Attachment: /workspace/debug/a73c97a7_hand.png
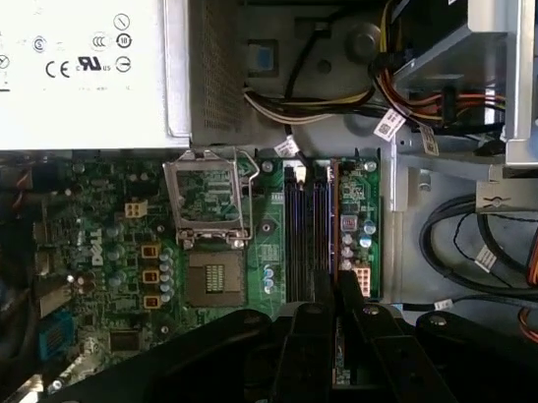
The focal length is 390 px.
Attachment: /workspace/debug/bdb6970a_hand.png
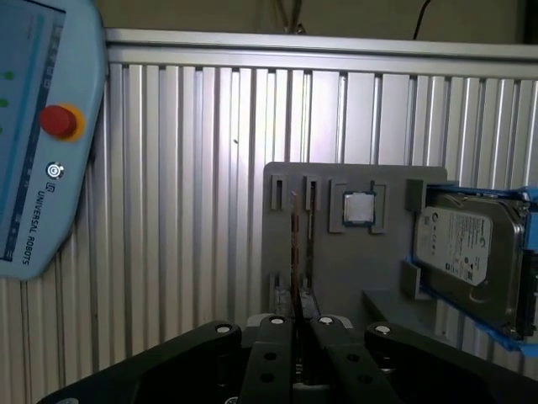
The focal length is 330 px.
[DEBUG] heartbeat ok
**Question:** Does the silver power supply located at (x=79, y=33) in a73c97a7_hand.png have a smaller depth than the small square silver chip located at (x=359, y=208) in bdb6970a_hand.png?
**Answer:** Yes

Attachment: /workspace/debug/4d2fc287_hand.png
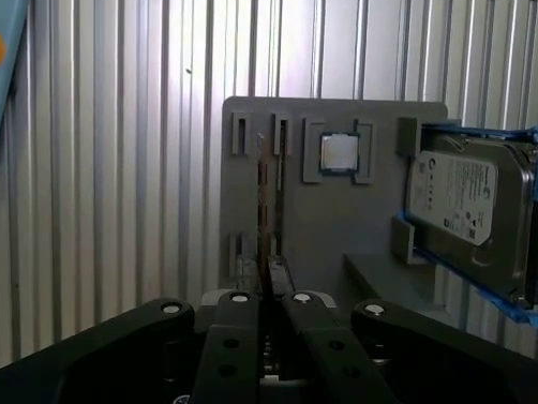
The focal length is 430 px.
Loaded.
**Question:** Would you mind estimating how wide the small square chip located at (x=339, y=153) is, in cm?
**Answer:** 3.3

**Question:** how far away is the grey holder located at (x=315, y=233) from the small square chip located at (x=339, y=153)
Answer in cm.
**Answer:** 7.8

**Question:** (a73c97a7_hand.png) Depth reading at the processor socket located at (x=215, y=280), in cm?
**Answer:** 27.8

